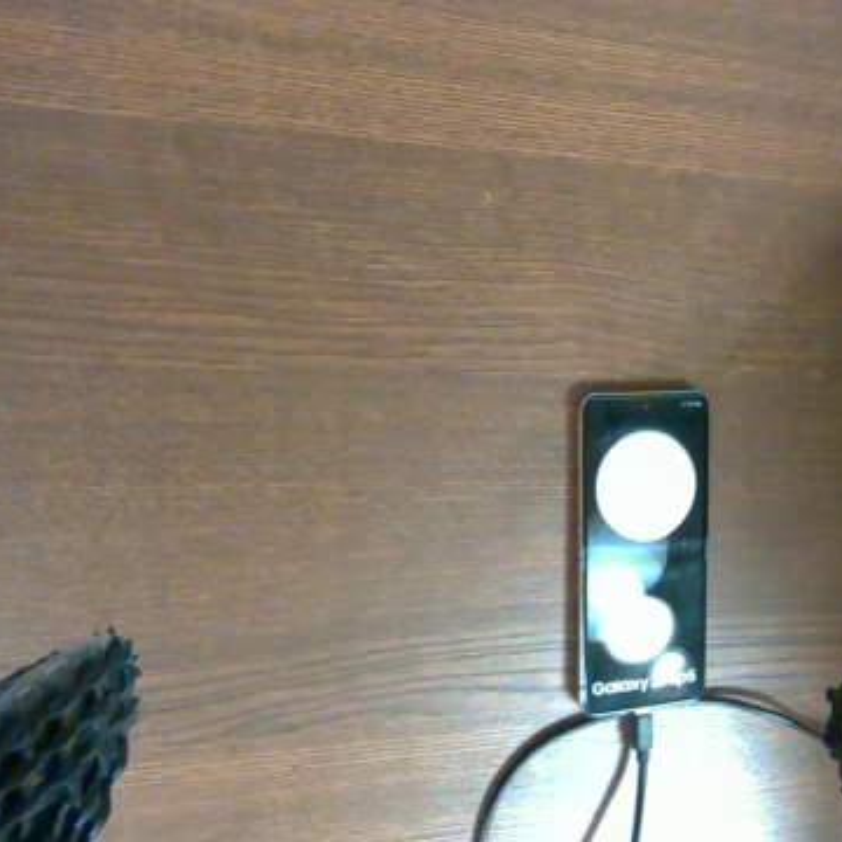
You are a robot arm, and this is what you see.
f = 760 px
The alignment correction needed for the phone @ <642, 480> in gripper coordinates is 7.2 cm right and 12.3 cm down.
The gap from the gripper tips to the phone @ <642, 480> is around 29.7 cm.
